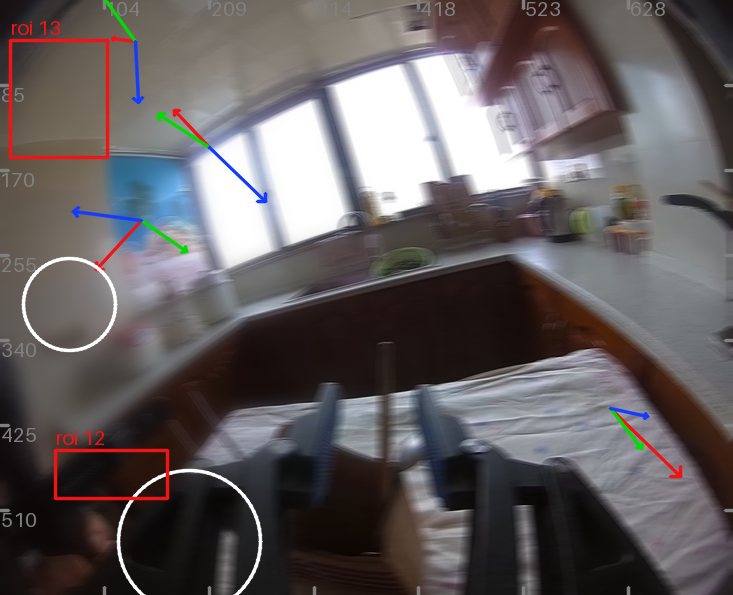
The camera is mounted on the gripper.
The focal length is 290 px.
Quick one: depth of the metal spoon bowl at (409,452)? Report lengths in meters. 0.17
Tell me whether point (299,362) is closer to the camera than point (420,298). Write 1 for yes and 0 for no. 0
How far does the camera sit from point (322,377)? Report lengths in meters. 1.53
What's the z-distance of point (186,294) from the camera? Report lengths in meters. 1.74
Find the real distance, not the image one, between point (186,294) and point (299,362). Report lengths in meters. 0.99
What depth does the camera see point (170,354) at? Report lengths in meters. 1.19
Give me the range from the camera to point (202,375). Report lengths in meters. 1.15
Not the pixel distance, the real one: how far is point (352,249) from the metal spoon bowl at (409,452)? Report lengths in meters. 1.74
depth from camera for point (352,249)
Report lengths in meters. 1.86
